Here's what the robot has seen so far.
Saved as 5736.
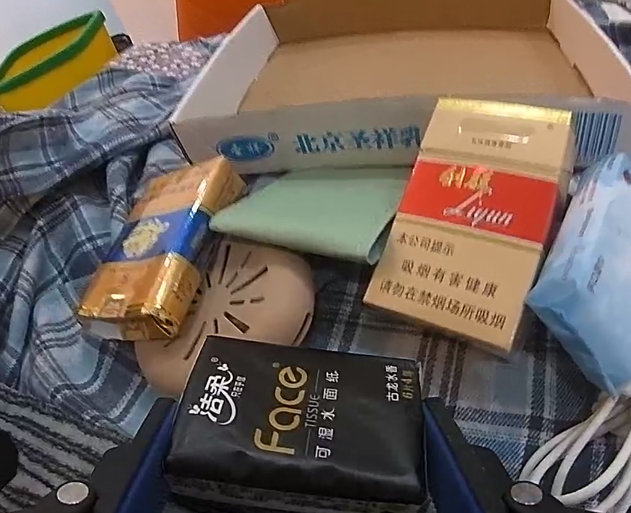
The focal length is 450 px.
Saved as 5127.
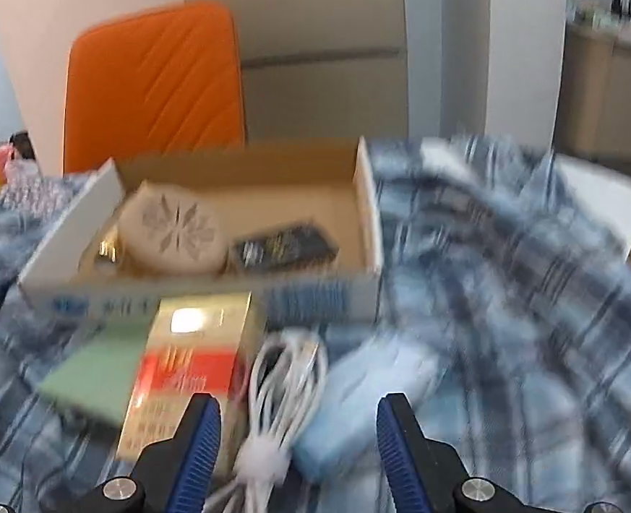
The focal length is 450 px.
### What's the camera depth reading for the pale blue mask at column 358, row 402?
7.3 in

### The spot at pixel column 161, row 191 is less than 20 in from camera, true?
yes

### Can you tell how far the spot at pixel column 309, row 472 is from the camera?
6.7 in

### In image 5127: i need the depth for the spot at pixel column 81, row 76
25.9 in

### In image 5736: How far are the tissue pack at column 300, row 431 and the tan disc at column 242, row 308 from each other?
2.9 in

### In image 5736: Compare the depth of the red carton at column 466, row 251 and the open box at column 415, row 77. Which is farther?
the open box

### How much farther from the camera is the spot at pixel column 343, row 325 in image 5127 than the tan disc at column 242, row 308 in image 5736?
3.5 in

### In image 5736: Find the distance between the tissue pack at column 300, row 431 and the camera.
3.9 in

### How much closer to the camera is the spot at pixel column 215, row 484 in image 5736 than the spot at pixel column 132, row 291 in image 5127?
6.1 in

